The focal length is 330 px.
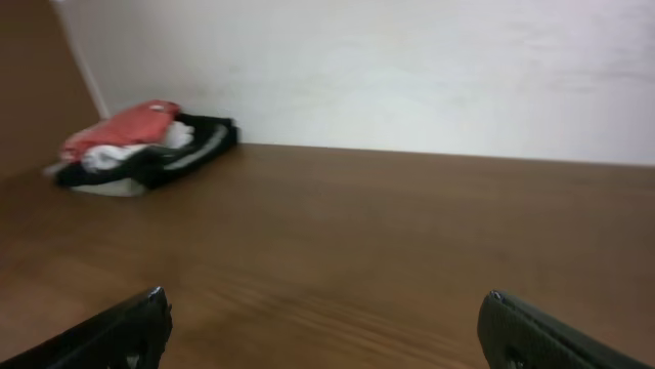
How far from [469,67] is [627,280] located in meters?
0.354

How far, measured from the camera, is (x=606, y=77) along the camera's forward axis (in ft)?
1.504

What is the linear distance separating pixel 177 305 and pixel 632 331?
0.418 meters

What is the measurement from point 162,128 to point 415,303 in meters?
0.564

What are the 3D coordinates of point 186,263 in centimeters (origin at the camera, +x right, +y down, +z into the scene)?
(-17.4, 10.2, 41.9)

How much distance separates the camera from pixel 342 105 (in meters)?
0.650

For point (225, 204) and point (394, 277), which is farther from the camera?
point (225, 204)

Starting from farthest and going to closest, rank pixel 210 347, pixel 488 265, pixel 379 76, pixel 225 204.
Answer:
pixel 379 76 → pixel 225 204 → pixel 488 265 → pixel 210 347

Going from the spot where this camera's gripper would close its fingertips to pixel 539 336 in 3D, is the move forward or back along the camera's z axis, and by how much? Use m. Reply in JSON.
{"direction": "back", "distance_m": 0.026}

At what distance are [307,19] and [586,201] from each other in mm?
522

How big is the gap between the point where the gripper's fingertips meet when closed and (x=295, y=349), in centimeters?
22.9

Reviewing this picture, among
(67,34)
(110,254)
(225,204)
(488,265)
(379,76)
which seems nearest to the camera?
(488,265)

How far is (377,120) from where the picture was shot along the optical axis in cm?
63.3

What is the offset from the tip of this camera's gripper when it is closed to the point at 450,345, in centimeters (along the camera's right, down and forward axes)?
(10.6, 10.1, 18.2)

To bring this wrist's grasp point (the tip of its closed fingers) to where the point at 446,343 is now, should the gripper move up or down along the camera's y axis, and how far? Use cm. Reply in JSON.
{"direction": "down", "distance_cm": 10.1}

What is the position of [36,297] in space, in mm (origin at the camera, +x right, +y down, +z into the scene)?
(-346, 137, 395)

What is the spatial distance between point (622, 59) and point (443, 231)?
0.340 metres

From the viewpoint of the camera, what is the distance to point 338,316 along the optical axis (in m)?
0.319

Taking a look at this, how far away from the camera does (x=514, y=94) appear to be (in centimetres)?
51.6

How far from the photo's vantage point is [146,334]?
3.26 inches

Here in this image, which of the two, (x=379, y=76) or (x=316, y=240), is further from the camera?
(x=379, y=76)

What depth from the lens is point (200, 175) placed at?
0.664 metres

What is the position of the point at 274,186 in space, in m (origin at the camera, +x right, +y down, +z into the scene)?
(-0.087, 0.005, 0.580)

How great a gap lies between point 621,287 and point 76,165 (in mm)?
851

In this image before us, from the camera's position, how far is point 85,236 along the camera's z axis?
51.0 cm

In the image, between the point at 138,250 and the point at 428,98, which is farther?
the point at 428,98

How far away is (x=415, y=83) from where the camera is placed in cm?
57.2
